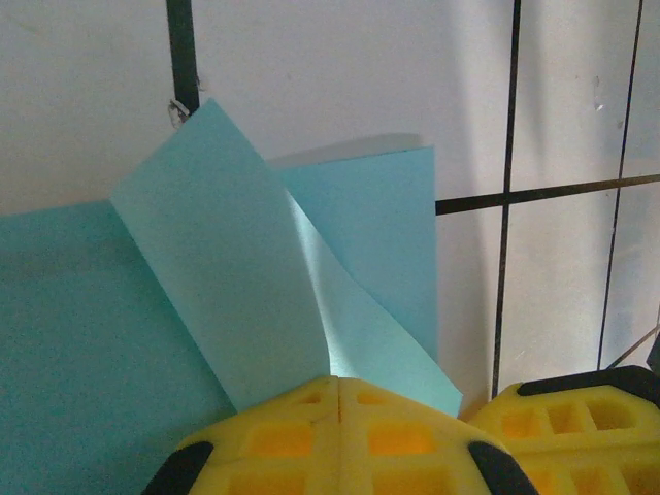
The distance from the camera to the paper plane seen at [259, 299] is 7.6 centimetres.
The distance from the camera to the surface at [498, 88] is 11.8 centimetres.
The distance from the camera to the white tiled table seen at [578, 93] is 15.0 centimetres.
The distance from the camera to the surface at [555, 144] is 14.5 centimetres.
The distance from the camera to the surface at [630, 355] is 24.0 centimetres.
